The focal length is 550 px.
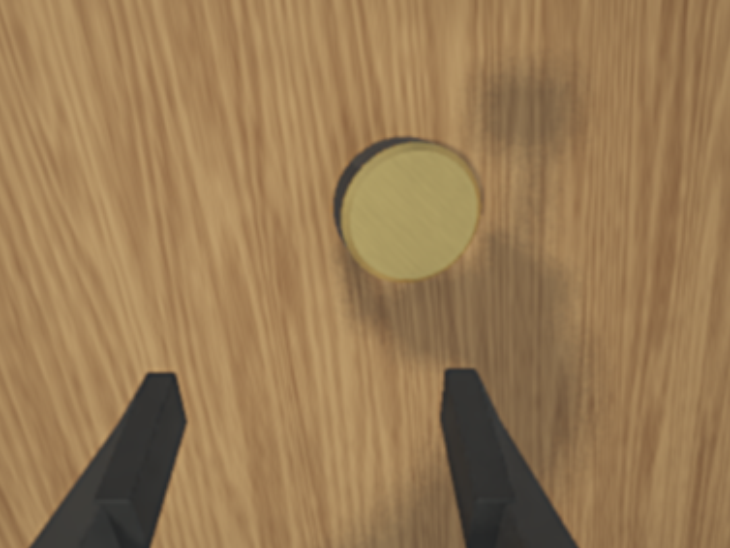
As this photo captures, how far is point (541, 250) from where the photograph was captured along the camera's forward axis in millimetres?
390

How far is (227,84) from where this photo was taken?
0.972 feet

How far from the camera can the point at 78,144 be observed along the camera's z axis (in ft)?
0.943

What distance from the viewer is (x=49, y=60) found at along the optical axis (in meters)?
0.269

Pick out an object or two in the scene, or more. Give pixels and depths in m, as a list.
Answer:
- can [405,208]: 0.314 m

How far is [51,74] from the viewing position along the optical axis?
0.890 feet

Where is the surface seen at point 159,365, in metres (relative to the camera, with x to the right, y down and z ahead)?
(-0.134, 0.057, 0.349)

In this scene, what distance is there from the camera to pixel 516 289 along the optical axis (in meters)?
0.396

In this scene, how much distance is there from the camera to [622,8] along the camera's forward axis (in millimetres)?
340

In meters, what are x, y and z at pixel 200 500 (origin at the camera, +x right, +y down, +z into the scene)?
(-0.119, 0.159, 0.395)

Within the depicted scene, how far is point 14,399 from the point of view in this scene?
0.332m
